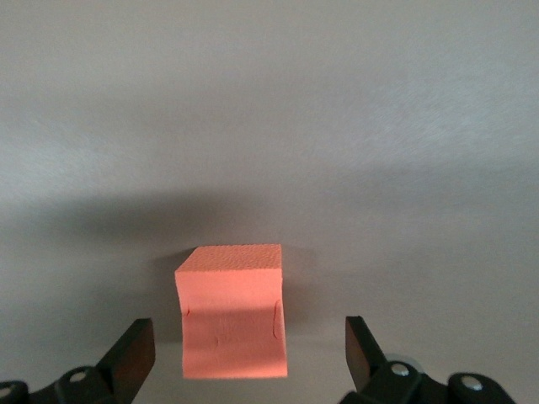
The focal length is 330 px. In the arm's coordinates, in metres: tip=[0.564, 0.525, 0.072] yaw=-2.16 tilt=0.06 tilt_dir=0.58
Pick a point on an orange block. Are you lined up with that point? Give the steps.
Orange block: at (233, 324)
Where the gripper would land: (253, 307)
Offset right in the picture ≈ -0.011 m
Offset up in the picture ≈ -0.010 m
Picture right, in the arm's axes = (cos(yaw), sin(yaw)) = (cos(-2.16), sin(-2.16)) = (-0.556, -0.831)
Picture up, in the arm's axes = (-sin(yaw), cos(yaw)) = (0.831, -0.556)
Move = offset right × picture right + offset up × picture up = -0.011 × (-0.556, -0.831) + (-0.010) × (0.831, -0.556) = (-0.002, 0.015) m
Target = tip + move = (0.564, 0.525) + (-0.002, 0.015) = (0.562, 0.540) m
Distance to move = √((-0.002)² + 0.015²) = 0.015 m
Lined up (within 0.02 m)? 0.015 < 0.02, so yes
